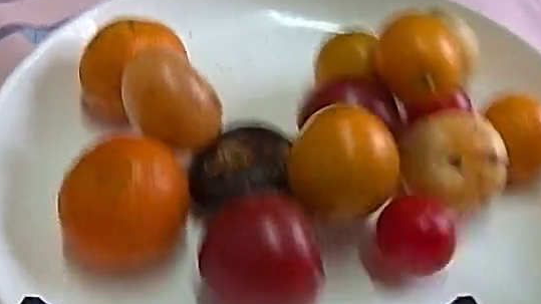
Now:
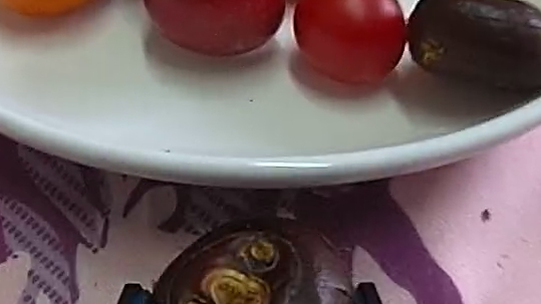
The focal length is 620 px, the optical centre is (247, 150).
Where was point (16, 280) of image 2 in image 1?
out of view
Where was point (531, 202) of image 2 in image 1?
out of view
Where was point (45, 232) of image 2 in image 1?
out of view
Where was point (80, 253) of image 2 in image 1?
out of view
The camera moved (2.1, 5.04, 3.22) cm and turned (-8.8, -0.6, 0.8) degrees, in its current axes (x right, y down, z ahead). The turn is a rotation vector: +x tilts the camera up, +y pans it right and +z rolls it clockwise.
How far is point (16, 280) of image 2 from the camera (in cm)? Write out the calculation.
In image 1: out of view, so can't triangulate
Estimated depth ≈ 14.1 cm
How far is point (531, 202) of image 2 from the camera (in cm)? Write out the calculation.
In image 1: out of view, so can't triangulate
Estimated depth ≈ 15.1 cm
